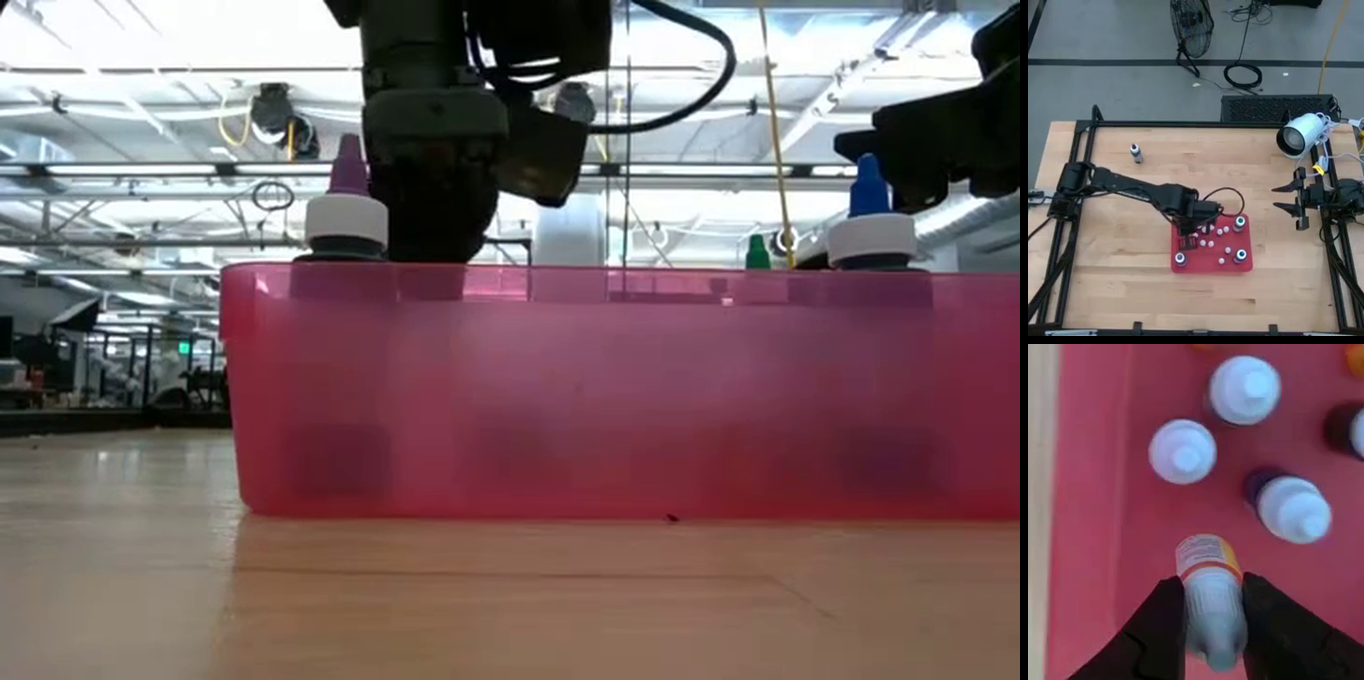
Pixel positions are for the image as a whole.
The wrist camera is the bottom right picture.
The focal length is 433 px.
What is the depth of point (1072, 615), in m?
0.163
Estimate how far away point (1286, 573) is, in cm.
16.1
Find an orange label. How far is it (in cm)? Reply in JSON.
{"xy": [1207, 557], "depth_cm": 10.7}
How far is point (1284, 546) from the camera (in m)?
0.159
